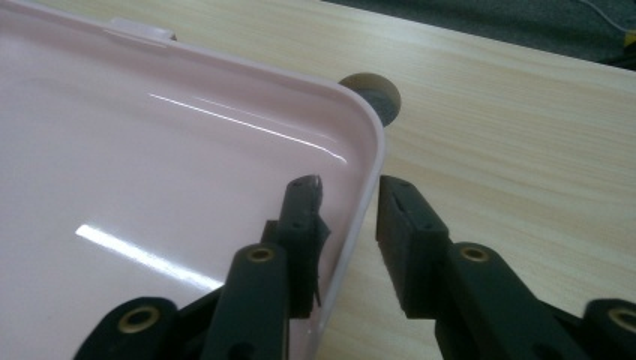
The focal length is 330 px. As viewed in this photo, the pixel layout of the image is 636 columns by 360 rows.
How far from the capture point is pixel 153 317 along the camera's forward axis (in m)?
0.06

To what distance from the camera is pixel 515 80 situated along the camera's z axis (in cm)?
22.9

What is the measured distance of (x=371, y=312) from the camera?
0.18m

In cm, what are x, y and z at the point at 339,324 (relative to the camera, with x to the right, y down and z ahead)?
(1.2, 8.0, 17.9)

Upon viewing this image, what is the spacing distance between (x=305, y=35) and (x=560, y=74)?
188mm

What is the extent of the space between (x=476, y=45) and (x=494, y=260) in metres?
0.23

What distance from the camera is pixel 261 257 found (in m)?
0.07

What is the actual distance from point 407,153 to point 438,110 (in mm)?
41

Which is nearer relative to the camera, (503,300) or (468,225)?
(503,300)

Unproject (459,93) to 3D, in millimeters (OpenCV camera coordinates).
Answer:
(100, -61, 228)

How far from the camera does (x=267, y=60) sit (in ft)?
0.82

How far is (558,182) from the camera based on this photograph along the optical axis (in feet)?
0.66

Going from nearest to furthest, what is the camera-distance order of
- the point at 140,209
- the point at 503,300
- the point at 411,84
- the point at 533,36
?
the point at 503,300
the point at 140,209
the point at 411,84
the point at 533,36

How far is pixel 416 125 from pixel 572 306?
5.33 inches

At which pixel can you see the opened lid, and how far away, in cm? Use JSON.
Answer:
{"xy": [150, 173], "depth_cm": 18.1}

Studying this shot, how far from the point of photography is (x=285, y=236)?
0.248 ft

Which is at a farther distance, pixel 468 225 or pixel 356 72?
pixel 356 72

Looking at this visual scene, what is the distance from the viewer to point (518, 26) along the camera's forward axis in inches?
41.15
